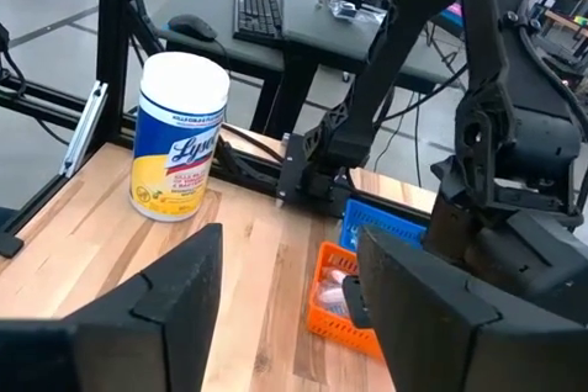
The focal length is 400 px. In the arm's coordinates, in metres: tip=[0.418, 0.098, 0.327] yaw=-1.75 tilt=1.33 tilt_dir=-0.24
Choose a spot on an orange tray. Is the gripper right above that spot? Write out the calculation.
Orange tray: pixel (328, 324)
Spot straight below the gripper: below the picture
Gap right in the picture: about 0.157 m
Gap up in the picture: about 0.201 m
Picture right, in the arm's axes = (cos(yaw), sin(yaw)) = (cos(-1.75), sin(-1.75)) = (-0.178, -0.984)
Picture up, in the arm's axes = (-sin(yaw), cos(yaw)) = (0.984, -0.178)
Move = gap right * picture right + gap up * picture up = 0.157 * (-0.178, -0.984) + 0.201 * (0.984, -0.178) = (0.170, -0.190) m
Goal = tip + move = (0.418, 0.098) + (0.170, -0.190) = (0.588, -0.092) m
Length of the move = sqrt(0.170^2 + (-0.190)^2) = 0.255 m
Lined up (within 0.02 m)? 0.255 >= 0.02, so no
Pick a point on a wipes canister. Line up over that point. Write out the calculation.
Wipes canister: pixel (185, 83)
Spot straight below the gripper: below the picture
Gap right in the picture: about -0.059 m
Gap up in the picture: about 0.356 m
Picture right, in the arm's axes = (cos(yaw), sin(yaw)) = (cos(-1.75), sin(-1.75)) = (-0.178, -0.984)
Picture up, in the arm's axes = (-sin(yaw), cos(yaw)) = (0.984, -0.178)
Move = gap right * picture right + gap up * picture up = -0.059 * (-0.178, -0.984) + 0.356 * (0.984, -0.178) = (0.361, -0.005) m
Goal = tip + move = (0.418, 0.098) + (0.361, -0.005) = (0.779, 0.093) m
Length of the move = sqrt(0.361^2 + (-0.005)^2) = 0.361 m
Lined up to begin with (within 0.02 m)? 0.361 >= 0.02, so no
